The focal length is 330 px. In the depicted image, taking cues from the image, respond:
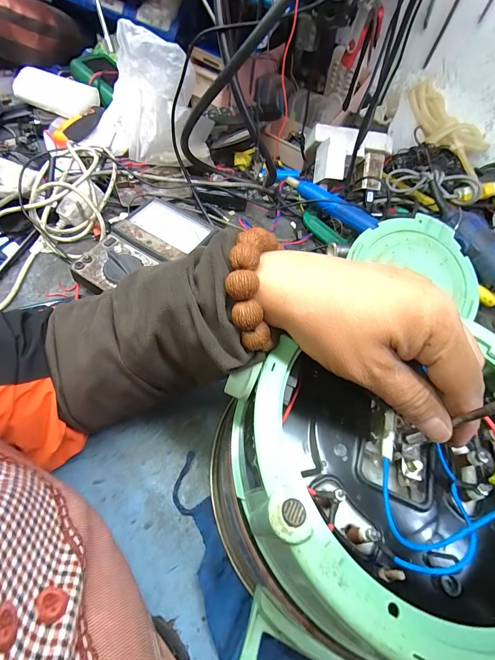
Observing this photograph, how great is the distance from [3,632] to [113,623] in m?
0.073

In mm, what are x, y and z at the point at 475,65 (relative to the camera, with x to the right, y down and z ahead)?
(367, -430, 512)

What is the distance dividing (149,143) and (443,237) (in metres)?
0.444

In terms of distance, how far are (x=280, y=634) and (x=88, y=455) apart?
21.5cm

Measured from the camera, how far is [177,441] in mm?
345

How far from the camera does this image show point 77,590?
189 mm

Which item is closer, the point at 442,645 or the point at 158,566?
the point at 442,645

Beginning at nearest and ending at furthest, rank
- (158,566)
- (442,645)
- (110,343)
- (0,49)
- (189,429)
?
1. (442,645)
2. (110,343)
3. (158,566)
4. (189,429)
5. (0,49)

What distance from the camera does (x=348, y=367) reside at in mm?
189

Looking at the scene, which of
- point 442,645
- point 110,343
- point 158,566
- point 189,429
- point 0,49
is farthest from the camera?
point 0,49

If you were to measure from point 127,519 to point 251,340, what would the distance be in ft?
0.742

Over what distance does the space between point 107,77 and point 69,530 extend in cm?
67.9

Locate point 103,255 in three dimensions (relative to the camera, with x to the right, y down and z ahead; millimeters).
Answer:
(-182, -95, 390)

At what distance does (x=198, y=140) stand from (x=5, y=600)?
602 millimetres

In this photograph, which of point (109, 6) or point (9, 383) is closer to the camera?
point (9, 383)

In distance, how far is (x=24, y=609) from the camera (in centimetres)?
16.3

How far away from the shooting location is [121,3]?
0.494 metres

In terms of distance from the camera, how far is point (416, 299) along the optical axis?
7.01 inches

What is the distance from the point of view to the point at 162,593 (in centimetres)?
28.6

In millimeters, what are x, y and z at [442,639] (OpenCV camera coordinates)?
(87, 137, 167)

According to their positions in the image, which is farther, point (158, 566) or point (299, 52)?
point (299, 52)

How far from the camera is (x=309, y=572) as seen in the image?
0.558ft

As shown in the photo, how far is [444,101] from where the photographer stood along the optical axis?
0.560m
